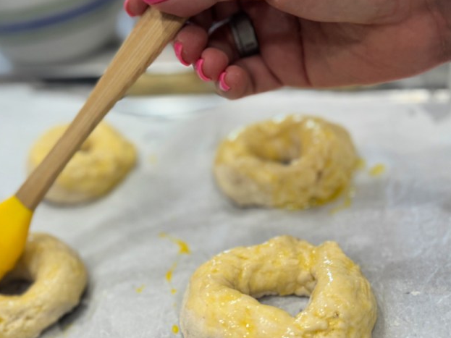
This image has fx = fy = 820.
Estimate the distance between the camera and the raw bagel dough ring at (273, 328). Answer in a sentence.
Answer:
In this image, the depth of the raw bagel dough ring at (273, 328) is roughly 37.6 cm.
